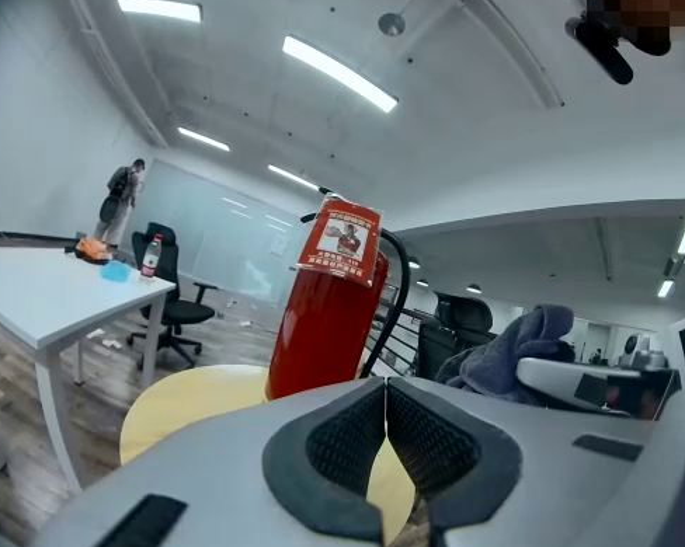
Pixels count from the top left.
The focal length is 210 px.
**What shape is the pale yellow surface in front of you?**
Round

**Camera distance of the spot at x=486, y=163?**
Depth: 198 cm.

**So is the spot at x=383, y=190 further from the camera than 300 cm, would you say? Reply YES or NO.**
YES

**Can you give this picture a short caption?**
Fire extinguisher in an office

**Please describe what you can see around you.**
I'm in an indoor room with white walls, a wood-look floor and strip lights on the ceiling. A red fire extinguisher stands on a round, pale yellow surface just beyond my gripper, with a white table holding a bottle and other items to the left. A person stands near the far wall, and there are black office chairs in the room.

